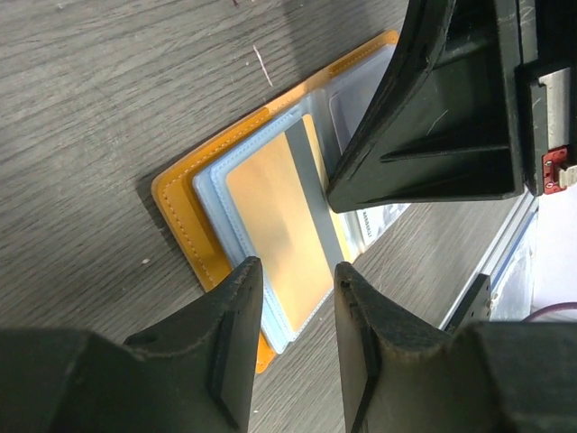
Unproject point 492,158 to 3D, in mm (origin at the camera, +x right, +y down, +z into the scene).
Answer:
(81, -23, 151)

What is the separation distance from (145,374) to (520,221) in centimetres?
54.6

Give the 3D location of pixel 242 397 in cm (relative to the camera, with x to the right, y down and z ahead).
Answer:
(-1.1, 4.5, 9.7)

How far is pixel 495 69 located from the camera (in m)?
0.12

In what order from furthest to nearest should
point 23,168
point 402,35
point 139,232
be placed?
1. point 402,35
2. point 139,232
3. point 23,168

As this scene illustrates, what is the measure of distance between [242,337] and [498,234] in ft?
1.35

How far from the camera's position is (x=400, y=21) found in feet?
0.70

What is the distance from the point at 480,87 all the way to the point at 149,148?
115 mm

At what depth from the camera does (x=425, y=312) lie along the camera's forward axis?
1.045 feet

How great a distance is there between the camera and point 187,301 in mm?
148

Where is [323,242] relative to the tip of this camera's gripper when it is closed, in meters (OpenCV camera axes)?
(0.013, -0.007, 0.034)

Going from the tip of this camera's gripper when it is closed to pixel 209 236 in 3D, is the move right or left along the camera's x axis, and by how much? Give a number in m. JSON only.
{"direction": "left", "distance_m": 0.031}

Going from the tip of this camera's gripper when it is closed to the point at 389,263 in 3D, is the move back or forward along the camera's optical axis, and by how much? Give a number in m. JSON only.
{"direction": "forward", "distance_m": 0.108}

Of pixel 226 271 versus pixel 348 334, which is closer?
pixel 348 334

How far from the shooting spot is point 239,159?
5.52 inches

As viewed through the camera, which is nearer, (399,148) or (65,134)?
(65,134)

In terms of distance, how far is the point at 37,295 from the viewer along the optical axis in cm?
11.1

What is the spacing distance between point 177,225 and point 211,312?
0.05 m

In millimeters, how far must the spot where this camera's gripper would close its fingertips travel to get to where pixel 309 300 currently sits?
42

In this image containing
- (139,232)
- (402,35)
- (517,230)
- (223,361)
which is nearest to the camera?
(223,361)

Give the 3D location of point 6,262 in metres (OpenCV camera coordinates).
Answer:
(-0.075, 0.012, 0.105)

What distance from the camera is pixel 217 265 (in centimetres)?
14.5

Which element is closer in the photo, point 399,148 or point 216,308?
point 216,308

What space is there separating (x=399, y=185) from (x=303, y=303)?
0.227 feet

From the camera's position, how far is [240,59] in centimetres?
14.5

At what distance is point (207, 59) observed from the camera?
13.5cm

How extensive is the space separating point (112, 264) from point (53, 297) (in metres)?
0.02
